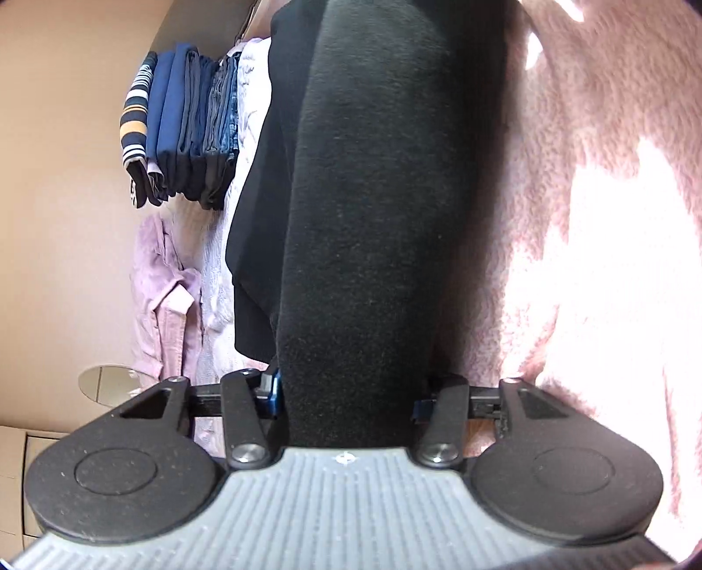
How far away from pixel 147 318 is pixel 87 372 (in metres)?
1.24

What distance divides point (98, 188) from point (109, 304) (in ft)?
1.96

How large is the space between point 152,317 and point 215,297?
329 millimetres

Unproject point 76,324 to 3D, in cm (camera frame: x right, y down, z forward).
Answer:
(-144.4, 23.0, 130.4)

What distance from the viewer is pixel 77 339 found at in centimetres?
134.7

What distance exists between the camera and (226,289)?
63.1cm

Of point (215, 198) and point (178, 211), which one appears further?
point (178, 211)

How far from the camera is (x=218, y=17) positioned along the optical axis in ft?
2.51

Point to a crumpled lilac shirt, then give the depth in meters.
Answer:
(167, 281), 0.867 meters

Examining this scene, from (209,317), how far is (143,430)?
2.528 ft

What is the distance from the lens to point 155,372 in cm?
102.2

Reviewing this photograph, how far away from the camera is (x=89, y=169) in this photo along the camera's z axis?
39.69 inches

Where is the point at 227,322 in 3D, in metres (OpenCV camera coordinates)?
(-0.254, 0.088, 0.669)

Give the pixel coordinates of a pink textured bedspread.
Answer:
(592,219)

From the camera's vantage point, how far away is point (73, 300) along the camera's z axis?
1240 millimetres

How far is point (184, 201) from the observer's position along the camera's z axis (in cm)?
94.5

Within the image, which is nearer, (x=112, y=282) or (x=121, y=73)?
(x=121, y=73)

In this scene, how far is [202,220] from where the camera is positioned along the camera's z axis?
2.870 feet
